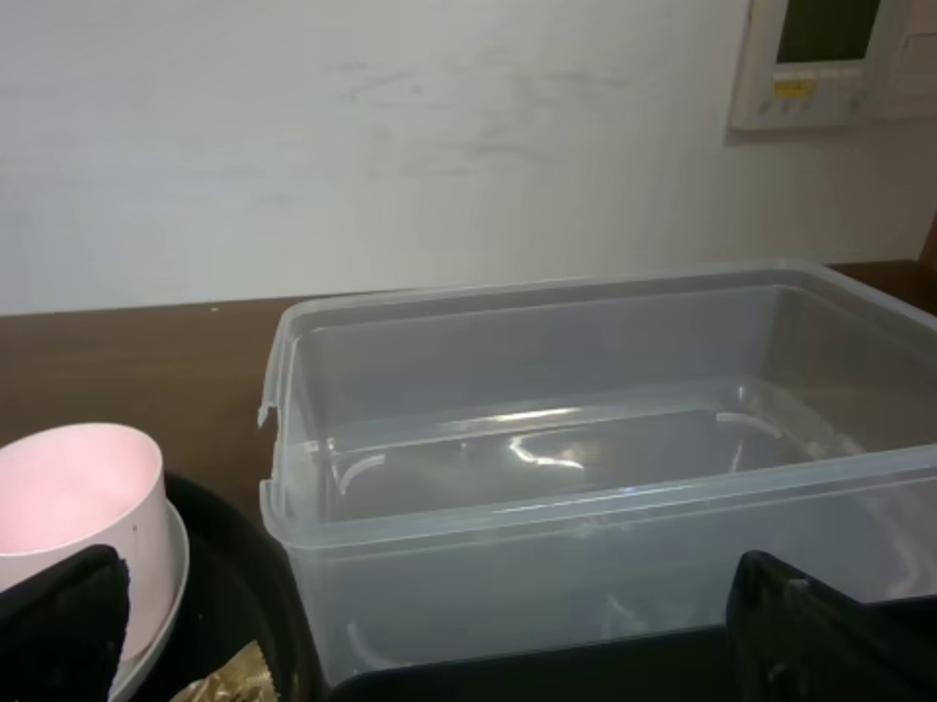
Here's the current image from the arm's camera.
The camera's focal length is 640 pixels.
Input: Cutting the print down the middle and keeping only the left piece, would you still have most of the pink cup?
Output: yes
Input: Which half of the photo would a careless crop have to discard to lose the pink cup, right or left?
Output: left
